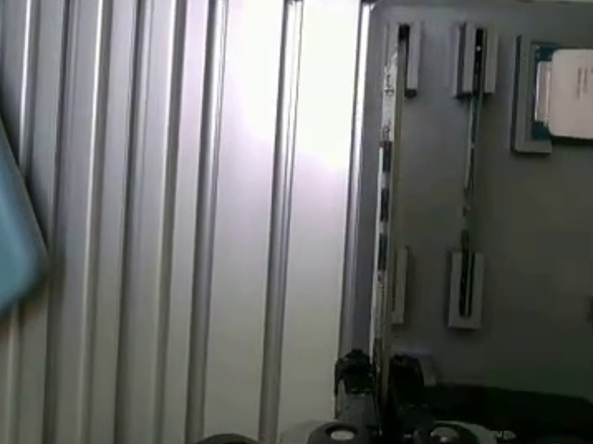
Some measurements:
i need the depth for pixel (x=423, y=204)
Tell me briefly.
Answer:
Close to 32.1cm.
Straight-line distance, pixel (x=350, y=221) to pixel (x=88, y=264)? Tell me briefly.
Answer:
I get 14.1cm.
Pixel (x=270, y=375) is how far from the camera? Tell me briefly.
Answer:
Approximately 34.6cm.
Estimate the real-world distance between pixel (x=423, y=204) and pixel (x=270, y=375). Tell me briefly.
Answer:
11.9cm or so.
Please verify whether the lens is less than 54cm from pixel (x=467, y=199). Yes or no?
Answer:
Yes
Give the depth of pixel (x=481, y=194) relative to the camera. Tell me briefly.
Answer:
Estimated at 31.9cm.
How far away does pixel (x=355, y=40) sit from the point where this was shot? Tell me briefly.
Answer:
The depth is 33.0cm.
Give me the depth of pixel (x=88, y=264). Tell me briefly.
Answer:
35.2cm.
